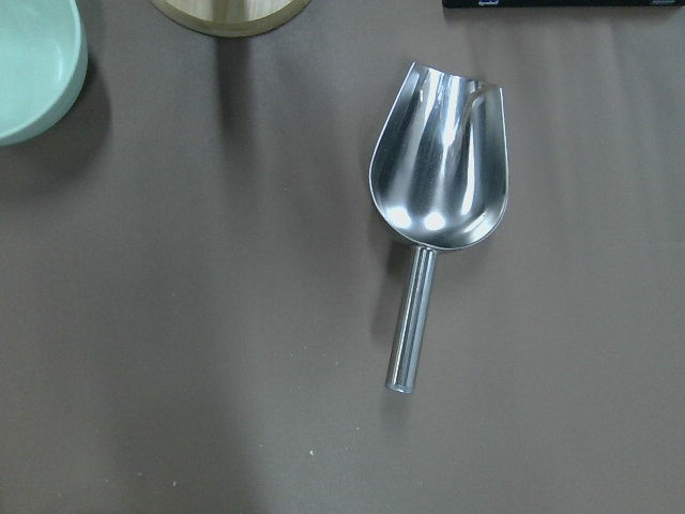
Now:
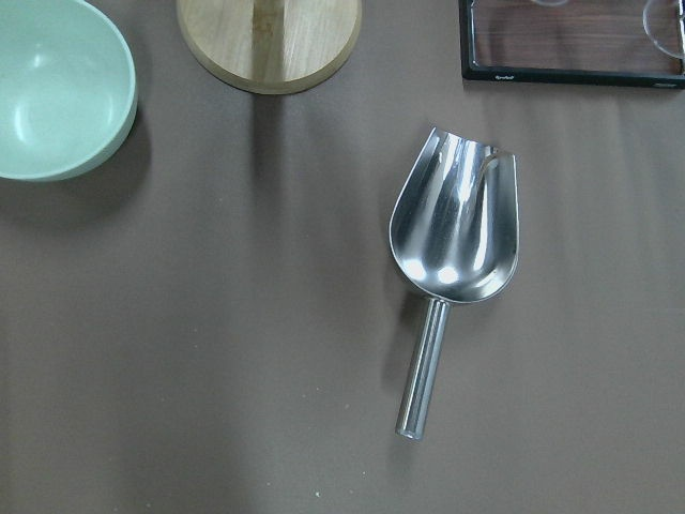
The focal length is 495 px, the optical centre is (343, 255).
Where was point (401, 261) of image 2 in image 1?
[384, 210]
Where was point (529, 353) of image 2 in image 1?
[523, 298]
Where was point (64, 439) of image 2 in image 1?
[47, 413]
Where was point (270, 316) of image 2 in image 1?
[250, 275]
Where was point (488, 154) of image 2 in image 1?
[473, 90]
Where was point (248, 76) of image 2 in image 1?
[209, 17]
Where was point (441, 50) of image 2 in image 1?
out of view
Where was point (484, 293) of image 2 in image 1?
[473, 238]
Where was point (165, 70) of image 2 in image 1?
[117, 16]
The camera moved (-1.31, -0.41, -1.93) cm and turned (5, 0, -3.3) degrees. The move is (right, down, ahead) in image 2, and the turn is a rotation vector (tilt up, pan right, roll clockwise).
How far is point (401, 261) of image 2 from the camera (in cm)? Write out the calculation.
In image 1: (384, 210)
Lens distortion: small
With the camera's turn undone = (384, 210) rotated by (-5, 0, 3.3) degrees = (385, 256)
Shift in x = 385 − 401 = -16 px
Pixels from centre = 385 − 343 = 42 px
Depth = (focal length × move right − pixels from centre × move ahead) / shift = (495 × (-1.31) − 42 × (-1.93)) / (-16) = (-648.45 − (-81.06)) / (-16) = -567.39 / (-16) = 35.5 cm
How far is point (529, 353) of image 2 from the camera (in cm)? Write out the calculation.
In image 1: (523, 298)
Lens distortion: small
With the camera's turn undone = (523, 298) rotated by (-5, 0, 3.3) degrees = (521, 352)
Shift in x = 521 − 529 = -8 px, too small to triangulate
Depth by eye ≈ 39.0 cm
